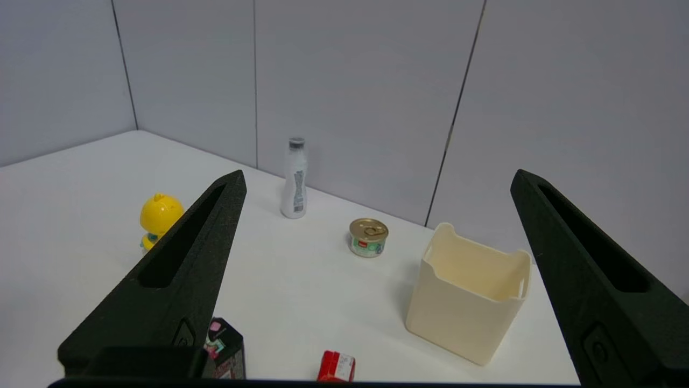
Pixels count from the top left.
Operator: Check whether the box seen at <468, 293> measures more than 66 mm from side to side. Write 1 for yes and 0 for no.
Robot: 1
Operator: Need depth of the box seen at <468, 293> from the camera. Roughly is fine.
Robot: That's 39 cm.
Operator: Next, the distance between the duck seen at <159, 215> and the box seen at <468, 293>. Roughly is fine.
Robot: About 39 cm apart.
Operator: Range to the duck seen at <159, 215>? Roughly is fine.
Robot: 44 cm.
